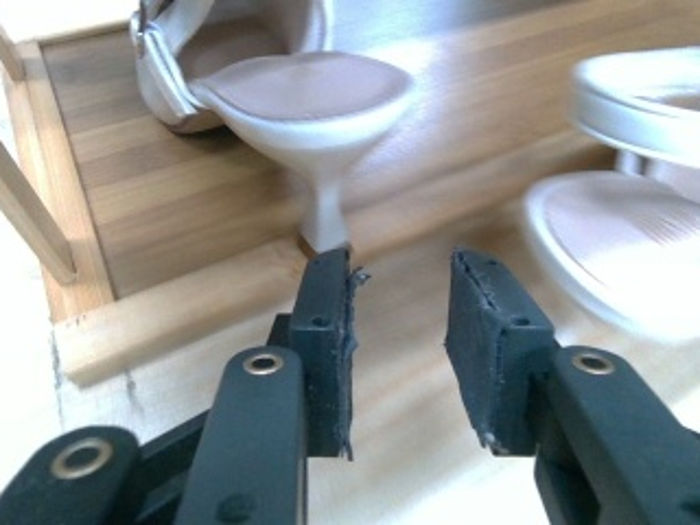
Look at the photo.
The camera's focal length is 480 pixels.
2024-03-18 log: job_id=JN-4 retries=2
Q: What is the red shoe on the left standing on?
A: The shoe on the left is white, not red, and it is on a wooden surface.
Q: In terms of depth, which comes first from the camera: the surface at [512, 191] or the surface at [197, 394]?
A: The surface at [197, 394].
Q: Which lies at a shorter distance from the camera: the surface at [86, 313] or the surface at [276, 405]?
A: The surface at [276, 405] is closer.
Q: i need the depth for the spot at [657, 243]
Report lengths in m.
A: It's 0.114 meters away.
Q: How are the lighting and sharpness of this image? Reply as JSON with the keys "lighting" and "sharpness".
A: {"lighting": "bright, with some washed-out areas", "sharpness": "somewhat blurry"}
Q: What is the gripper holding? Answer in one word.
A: Nothing
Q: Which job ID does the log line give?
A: The log line gives the job ID as JN-4.
